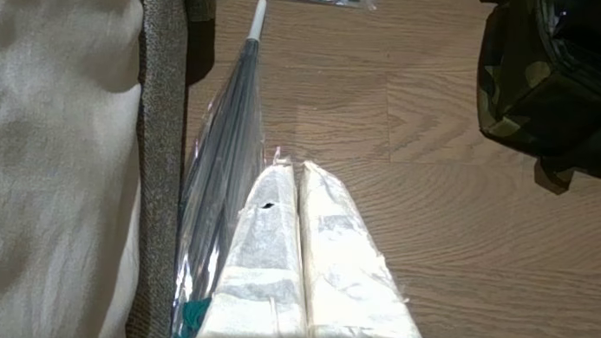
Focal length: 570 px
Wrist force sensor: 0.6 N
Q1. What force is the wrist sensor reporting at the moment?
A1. 0.6 N

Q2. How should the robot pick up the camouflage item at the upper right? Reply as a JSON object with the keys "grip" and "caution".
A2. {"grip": "pinch a fold of the fabric or a strap firmly", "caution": "lift slowly, as the contents may shift"}

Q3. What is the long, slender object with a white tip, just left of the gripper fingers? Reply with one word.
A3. Umbrella

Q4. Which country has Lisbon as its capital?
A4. Portugal

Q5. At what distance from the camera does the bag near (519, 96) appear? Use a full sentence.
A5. The estimated depth of the bag near (519, 96) from the camera is 69.9 cm.

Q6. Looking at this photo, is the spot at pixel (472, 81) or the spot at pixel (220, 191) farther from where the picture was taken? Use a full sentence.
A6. For the spot at pixel (472, 81) versus the spot at pixel (220, 191), the deeper object is the spot at pixel (472, 81).

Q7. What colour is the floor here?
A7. Brown

